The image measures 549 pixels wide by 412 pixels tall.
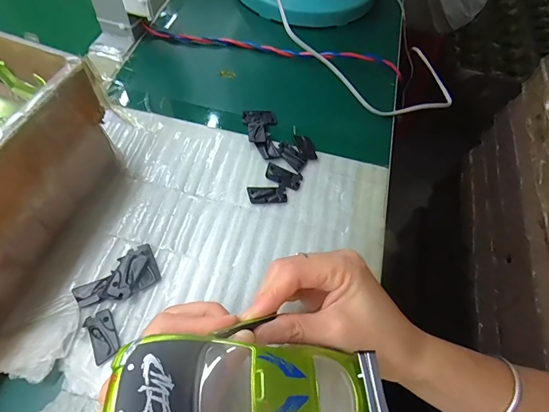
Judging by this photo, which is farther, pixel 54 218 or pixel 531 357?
pixel 531 357

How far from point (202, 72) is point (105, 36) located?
0.116m

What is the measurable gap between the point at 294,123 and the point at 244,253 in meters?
0.165

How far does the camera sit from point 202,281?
0.889ft

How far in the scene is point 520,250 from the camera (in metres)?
0.593

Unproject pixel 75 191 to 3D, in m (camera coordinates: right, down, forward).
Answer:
(-0.154, -0.011, 0.278)

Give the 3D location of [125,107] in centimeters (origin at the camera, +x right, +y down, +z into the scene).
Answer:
(-14.8, -9.8, 35.8)

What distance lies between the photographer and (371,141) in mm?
367

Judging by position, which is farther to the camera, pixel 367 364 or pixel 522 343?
pixel 522 343

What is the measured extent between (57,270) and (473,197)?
2.680ft

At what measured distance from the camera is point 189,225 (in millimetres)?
297

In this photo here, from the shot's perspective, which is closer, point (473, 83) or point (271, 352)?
point (271, 352)

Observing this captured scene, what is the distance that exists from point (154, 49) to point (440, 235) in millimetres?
962

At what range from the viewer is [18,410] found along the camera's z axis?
0.737ft

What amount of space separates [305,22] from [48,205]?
0.381m

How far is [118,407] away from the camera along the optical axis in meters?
0.148

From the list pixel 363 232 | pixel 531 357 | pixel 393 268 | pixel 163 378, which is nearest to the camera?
pixel 163 378

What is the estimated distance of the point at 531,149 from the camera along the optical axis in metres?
0.612

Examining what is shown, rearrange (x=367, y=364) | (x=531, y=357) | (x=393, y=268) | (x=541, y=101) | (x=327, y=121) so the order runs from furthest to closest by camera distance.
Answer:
(x=393, y=268)
(x=541, y=101)
(x=531, y=357)
(x=327, y=121)
(x=367, y=364)

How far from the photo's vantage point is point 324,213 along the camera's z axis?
1.024 ft

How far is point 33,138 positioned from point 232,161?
0.155m

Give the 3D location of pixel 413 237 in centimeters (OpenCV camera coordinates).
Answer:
(43.7, 10.0, 112.7)

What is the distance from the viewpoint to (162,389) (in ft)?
0.506
